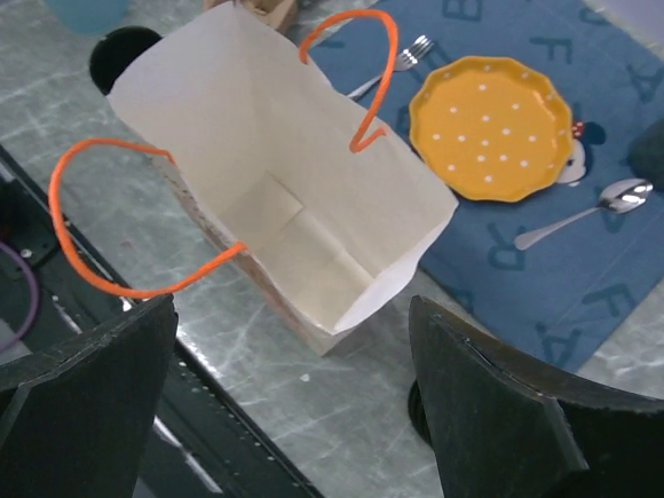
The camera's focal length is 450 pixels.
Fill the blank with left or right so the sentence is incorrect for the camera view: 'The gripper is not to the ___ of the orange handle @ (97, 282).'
right
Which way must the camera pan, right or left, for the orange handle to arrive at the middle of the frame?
left
